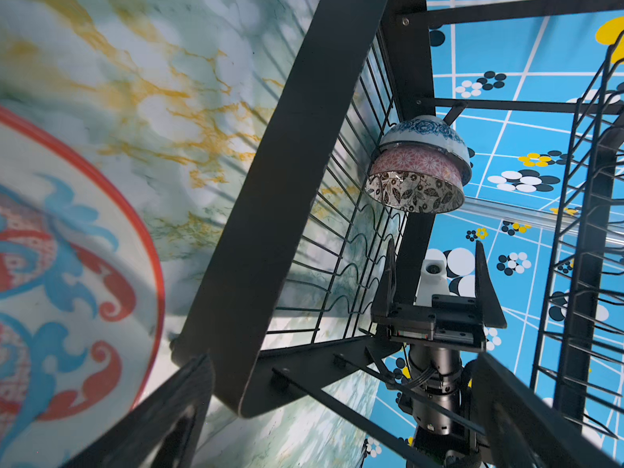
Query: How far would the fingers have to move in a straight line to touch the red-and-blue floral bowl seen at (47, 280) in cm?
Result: 11.7 cm
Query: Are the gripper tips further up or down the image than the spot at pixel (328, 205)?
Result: down
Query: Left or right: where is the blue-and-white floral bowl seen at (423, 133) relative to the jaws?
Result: right
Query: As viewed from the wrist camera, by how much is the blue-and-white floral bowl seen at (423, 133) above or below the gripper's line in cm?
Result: up 3.2 cm
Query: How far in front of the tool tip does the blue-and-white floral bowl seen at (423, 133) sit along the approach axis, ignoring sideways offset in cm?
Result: 23.1 cm
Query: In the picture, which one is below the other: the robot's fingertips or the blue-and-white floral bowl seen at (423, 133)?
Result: the robot's fingertips
